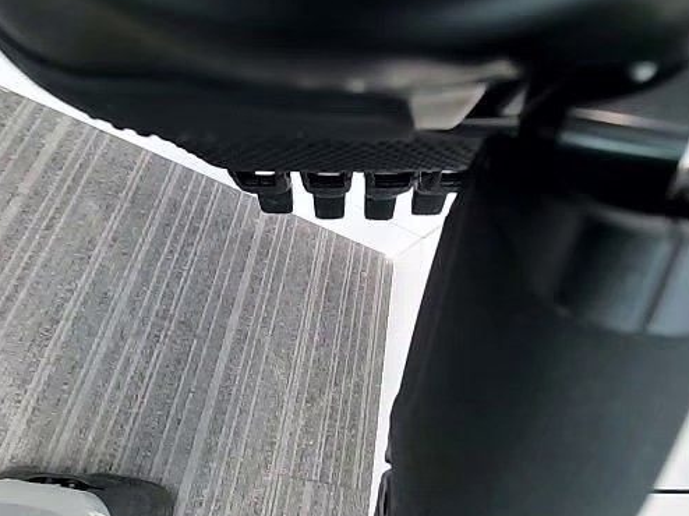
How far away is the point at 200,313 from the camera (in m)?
0.62

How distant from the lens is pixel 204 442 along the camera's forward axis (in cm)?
55.6

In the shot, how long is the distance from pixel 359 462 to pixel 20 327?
20.00 inches

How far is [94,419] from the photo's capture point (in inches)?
20.11

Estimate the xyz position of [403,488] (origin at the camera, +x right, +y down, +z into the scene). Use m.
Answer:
(0.009, 0.034, 0.060)

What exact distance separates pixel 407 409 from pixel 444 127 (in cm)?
4.0

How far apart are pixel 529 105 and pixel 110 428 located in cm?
60.7

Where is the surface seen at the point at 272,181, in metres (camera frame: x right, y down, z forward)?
(-0.020, -0.021, 0.118)

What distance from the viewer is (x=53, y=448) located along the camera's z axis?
0.48 meters

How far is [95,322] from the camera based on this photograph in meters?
0.55

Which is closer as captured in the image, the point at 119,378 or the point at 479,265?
the point at 479,265

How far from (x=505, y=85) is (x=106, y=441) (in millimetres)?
608

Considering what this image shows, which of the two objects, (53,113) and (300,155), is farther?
(53,113)

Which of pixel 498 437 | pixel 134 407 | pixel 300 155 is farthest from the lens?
pixel 134 407

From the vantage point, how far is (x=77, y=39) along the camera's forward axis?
4.9cm

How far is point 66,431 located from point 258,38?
23.64 inches

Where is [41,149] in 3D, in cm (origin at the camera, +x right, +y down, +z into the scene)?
(-43.7, -15.5, 61.0)

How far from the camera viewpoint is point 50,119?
2.081ft

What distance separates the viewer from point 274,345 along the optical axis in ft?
2.16

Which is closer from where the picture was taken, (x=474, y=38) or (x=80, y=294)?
(x=474, y=38)

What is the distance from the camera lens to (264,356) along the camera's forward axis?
0.64 m

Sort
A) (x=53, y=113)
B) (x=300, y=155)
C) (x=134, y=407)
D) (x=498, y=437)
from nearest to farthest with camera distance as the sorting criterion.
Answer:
(x=498, y=437) < (x=300, y=155) < (x=134, y=407) < (x=53, y=113)

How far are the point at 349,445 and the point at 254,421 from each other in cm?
16.1
